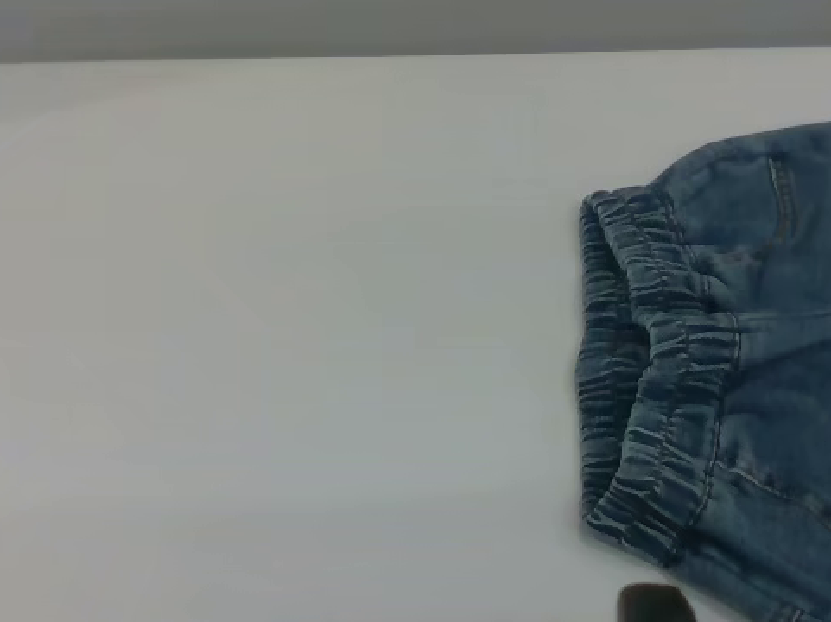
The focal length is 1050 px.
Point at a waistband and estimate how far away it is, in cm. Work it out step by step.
Pixel: (648, 432)
Endpoints: (577, 374), (727, 378)
Apparent size = sqrt((727 - 577)^2 + (378 - 374)^2) = 150 px
True size ≈ 7.5 cm
Distance = focal length * true size / apparent size = 1050 * 7.5 / 150 = 52.5 cm
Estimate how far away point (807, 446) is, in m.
0.51
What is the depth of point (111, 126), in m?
0.66
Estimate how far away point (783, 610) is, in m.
0.46
